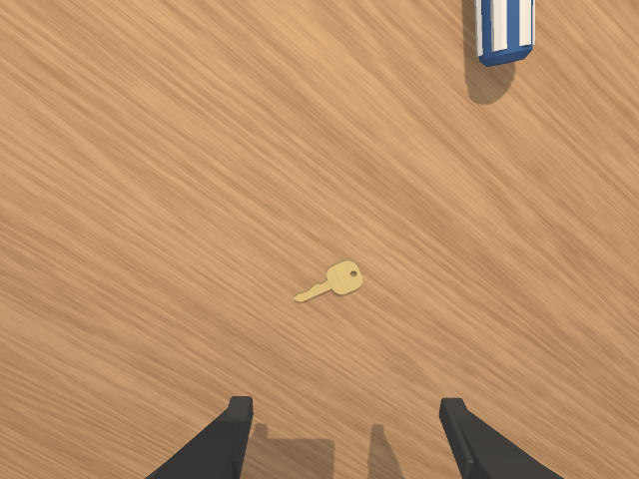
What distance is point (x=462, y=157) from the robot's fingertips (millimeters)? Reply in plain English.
From the end effector fingertips to point (x=462, y=157) it is 139mm.
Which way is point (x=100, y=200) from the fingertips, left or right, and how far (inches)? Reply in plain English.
Compared with the fingertips, point (x=100, y=200) sits off to the side by 5.1in left.
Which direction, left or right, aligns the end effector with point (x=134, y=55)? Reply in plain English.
Measured against the claw, point (x=134, y=55) lies left.
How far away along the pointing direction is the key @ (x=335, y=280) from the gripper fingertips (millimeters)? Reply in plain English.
The approach depth from the fingertips to the key @ (x=335, y=280) is about 93mm.
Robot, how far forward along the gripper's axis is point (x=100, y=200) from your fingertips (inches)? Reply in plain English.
The fingertips would draw even with point (x=100, y=200) after a forward move of 3.9in.
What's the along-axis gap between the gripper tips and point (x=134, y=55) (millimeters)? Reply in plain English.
The approach-axis offset between the TCP and point (x=134, y=55) is 102mm.
